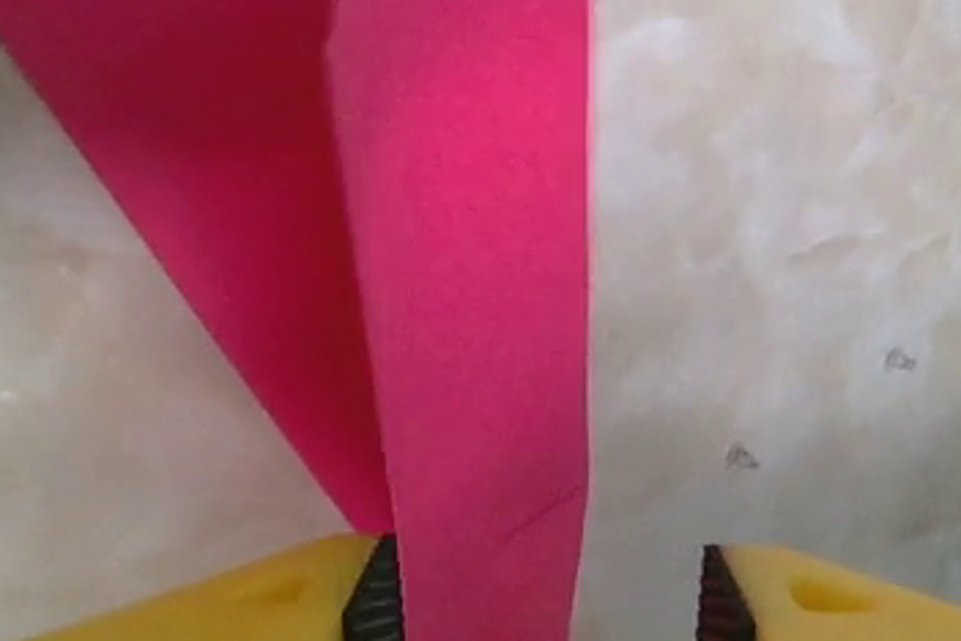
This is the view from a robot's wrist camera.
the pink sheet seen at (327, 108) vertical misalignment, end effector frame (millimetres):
up: 25
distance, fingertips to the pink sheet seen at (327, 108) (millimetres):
62
